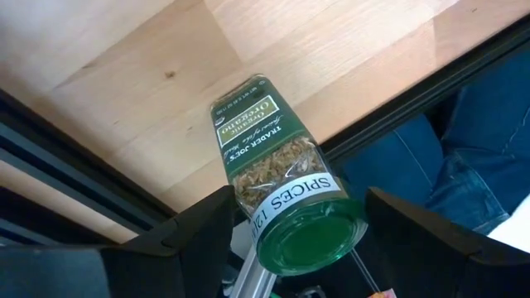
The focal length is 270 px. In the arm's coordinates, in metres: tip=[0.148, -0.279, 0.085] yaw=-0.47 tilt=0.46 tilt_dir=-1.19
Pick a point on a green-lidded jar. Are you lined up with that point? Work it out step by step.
Green-lidded jar: pixel (308, 223)
Where the gripper would land: (292, 198)
Error right in the picture: about -0.002 m
Error up in the picture: about 0.006 m, after correcting for the viewing angle (in raw pixels, the point is below the landing spot)
Picture right, in the arm's axes = (cos(yaw), sin(yaw)) = (cos(-0.47), sin(-0.47)) = (0.892, -0.453)
Picture up, in the arm's axes = (-sin(yaw), cos(yaw)) = (0.453, 0.892)
Move = error right * picture right + error up * picture up = -0.002 * (0.892, -0.453) + 0.006 * (0.453, 0.892) = (0.001, 0.006) m
Goal = tip + move = (0.148, -0.279) + (0.001, 0.006) = (0.149, -0.273) m
Distance to move = sqrt(0.001^2 + 0.006^2) = 0.006 m
Lined up (within 0.02 m)? 0.006 < 0.02, so yes
